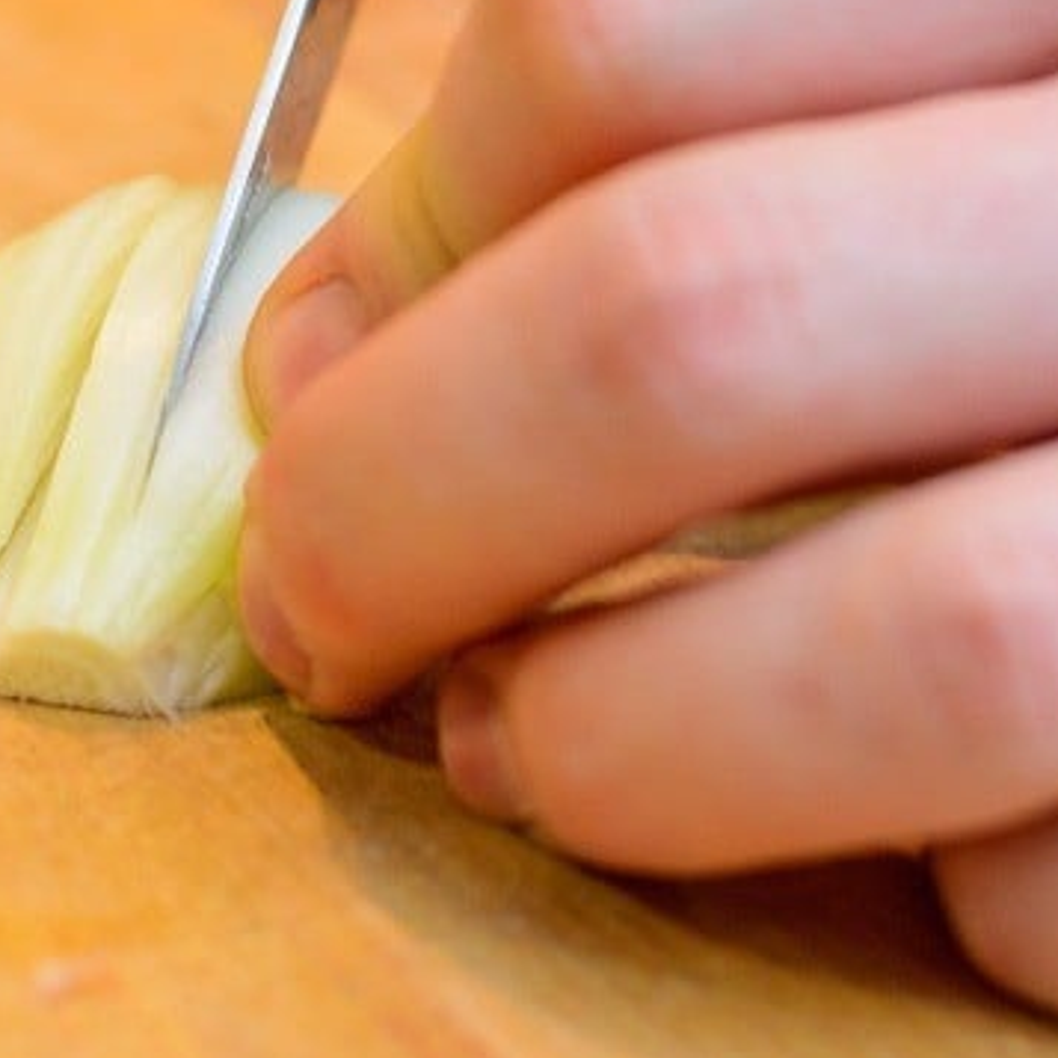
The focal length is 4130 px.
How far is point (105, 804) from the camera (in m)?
0.307
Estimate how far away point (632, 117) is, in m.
0.286
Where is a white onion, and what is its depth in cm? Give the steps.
Location: (81, 463)
Opposite edges: (40, 700), (152, 179)
Size in pixels = √((152 - 40)² + (700 - 179)²) = 533 px
True size ≈ 4.2 cm
Distance = focal length · true size / size in pixels = 4130 · 4.2 / 533 = 32.5 cm
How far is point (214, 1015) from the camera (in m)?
0.287
